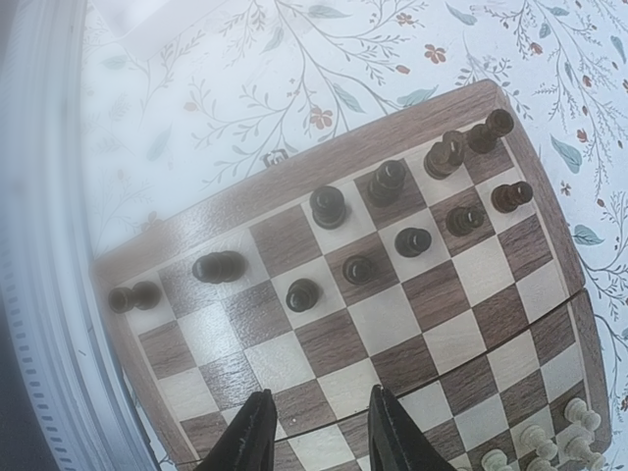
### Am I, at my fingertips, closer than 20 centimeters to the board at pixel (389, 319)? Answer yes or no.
yes

